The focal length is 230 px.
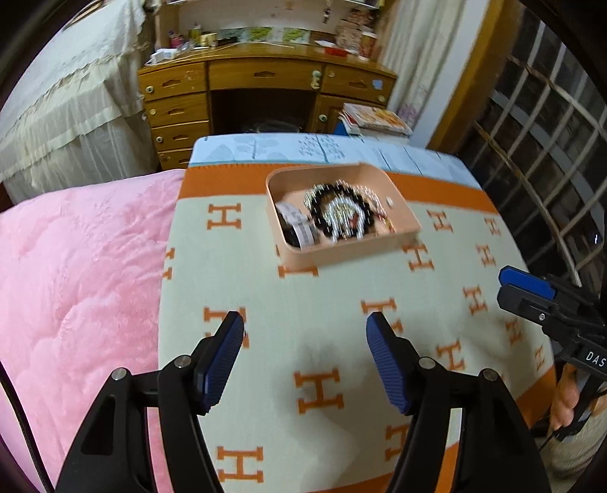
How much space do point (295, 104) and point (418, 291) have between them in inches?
45.78

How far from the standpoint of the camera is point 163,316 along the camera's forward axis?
0.221 meters

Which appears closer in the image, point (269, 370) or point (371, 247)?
point (269, 370)

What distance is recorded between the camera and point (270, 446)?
0.170m

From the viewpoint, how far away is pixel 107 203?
17.07 inches

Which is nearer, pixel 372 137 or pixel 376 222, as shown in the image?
pixel 376 222

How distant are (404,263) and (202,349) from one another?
281 mm

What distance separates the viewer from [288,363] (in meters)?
0.217

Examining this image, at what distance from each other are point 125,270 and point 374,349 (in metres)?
0.468

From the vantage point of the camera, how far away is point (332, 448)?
0.570 ft

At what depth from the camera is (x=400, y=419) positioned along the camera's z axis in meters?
0.193

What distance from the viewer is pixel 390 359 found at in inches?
3.17

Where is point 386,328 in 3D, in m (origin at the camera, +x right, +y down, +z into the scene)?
(0.038, 0.032, 0.098)

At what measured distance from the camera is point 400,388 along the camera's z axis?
0.219 ft

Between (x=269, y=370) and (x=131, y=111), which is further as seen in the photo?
(x=131, y=111)

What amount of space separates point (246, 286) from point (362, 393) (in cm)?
17.1

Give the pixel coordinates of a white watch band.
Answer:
(299,228)

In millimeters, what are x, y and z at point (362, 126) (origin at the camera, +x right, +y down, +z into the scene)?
(219, -477, 736)
